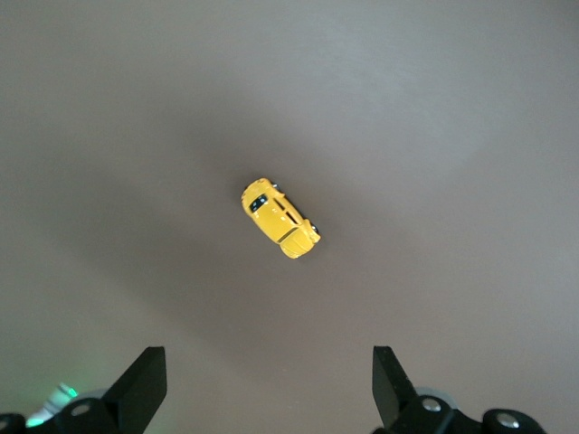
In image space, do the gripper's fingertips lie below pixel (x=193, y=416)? No.
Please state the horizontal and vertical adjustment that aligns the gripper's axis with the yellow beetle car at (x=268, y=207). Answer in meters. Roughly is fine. Shift 0.02 m to the left and 0.06 m up.
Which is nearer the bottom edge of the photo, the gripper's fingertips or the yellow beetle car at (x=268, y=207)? The gripper's fingertips are nearer the bottom of the photo than the yellow beetle car at (x=268, y=207).
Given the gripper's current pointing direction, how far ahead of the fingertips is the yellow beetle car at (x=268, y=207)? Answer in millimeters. 240 mm ahead.
